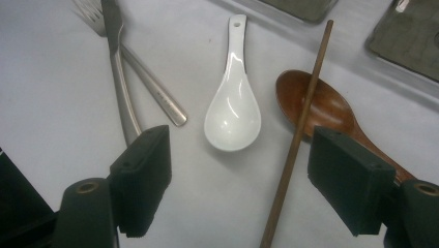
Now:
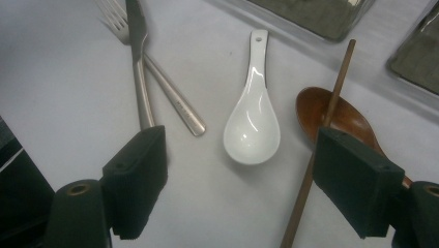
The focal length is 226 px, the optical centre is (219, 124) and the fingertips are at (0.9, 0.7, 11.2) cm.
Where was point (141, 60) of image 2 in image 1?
[118, 52]
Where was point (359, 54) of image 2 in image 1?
[338, 34]
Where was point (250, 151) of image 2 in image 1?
[231, 137]
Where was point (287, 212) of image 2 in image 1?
[270, 195]
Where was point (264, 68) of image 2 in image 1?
[243, 54]
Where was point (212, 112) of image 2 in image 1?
[193, 100]
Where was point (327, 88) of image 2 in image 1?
[306, 70]
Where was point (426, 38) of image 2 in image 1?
[401, 16]
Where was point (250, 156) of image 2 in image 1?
[231, 143]
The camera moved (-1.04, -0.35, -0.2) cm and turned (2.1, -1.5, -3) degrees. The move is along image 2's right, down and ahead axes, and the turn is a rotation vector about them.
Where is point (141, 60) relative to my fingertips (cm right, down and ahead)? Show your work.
Match in image 1: (118, 52)
Lens distortion: small
With the camera's turn undone = (118, 52) rotated by (-2.1, 1.5, 3) degrees = (130, 57)
Parallax in x = 130 − 141 = -11 px
Pixels from centre = 130 − 219 = -89 px
Depth = (focal length × move right − pixels from centre × move ahead) / parallax = (226 × (-1.04) − (-89) × (-0.2)) / (-11) = (-235.04 − 17.8) / (-11) = -252.84 / (-11) = 23.0 cm
Right of the camera = (x − centre x) × depth / focal length = (141 − 219) × 23.0 / 226 = -7.9 cm
Down from the camera = (y − centre y) × depth / focal length = (60 − 124) × 23.0 / 226 = -6.5 cm
Offset = (right, down, depth) − fingertips = (-7.9, -6.5, 23.0) − (0.9, 0.7, 11.2) = (-8.8, -7.2, 11.8) cm
Is that point where the fingertips would close? no
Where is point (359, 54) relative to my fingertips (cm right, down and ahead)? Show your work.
Match in image 1: (338, 34)
Lens distortion: small
With the camera's turn undone = (338, 34) rotated by (-2.1, 1.5, 3) degrees = (348, 49)
Parallax in x = 348 − 359 = -11 px
Pixels from centre = 348 − 219 = 129 px
Depth = (focal length × move right − pixels from centre × move ahead) / parallax = (226 × (-1.04) − 129 × (-0.2)) / (-11) = (-235.04 − (-25.8)) / (-11) = -209.24 / (-11) = 19.0 cm
Right of the camera ≈ 11.9 cm
Down from the camera ≈ -6.0 cm
Offset = (right, down, depth) − fingertips = (11.9, -6.0, 19.0) − (0.9, 0.7, 11.2) = (11.0, -6.7, 7.8) cm
Is that point where the fingertips would close? no
